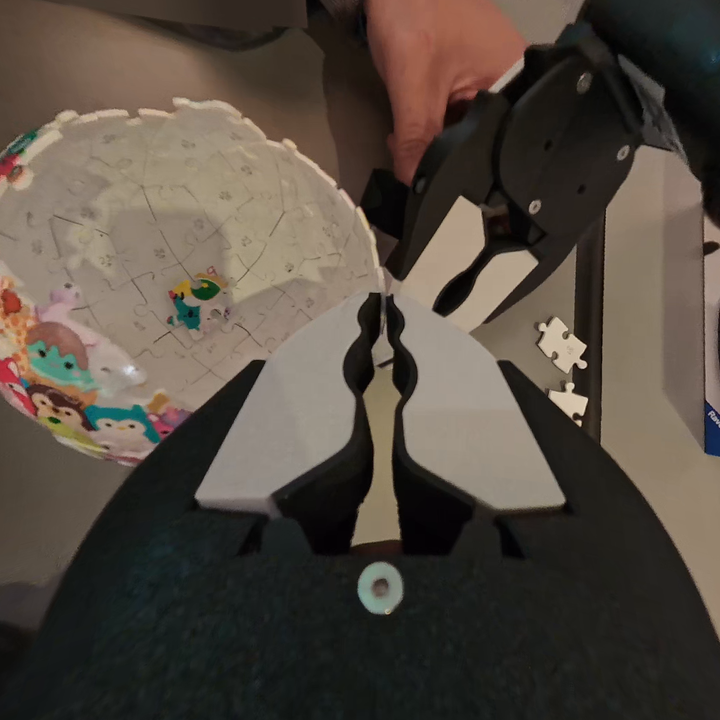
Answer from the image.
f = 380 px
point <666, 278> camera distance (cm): 25.9
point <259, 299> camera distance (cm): 20.9
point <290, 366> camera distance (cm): 9.3
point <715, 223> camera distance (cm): 10.5
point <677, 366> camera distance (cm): 25.9
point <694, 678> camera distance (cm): 4.6
